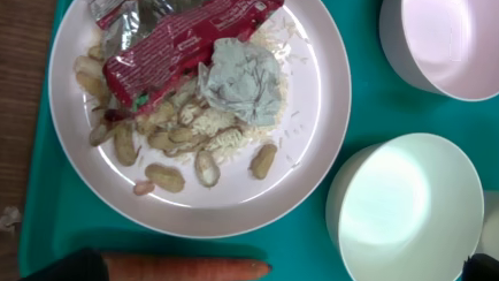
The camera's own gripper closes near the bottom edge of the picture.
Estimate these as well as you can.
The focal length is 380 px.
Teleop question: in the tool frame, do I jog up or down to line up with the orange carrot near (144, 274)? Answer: Down
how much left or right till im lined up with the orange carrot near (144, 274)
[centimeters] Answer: Left by 8.3 centimeters
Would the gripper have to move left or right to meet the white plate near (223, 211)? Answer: Left
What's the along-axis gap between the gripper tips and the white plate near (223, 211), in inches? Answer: 5.2 inches
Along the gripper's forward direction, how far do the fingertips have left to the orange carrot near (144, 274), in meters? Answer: 0.092 meters
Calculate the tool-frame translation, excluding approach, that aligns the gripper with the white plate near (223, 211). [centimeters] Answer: Left by 4.0 centimeters, then down by 8.3 centimeters
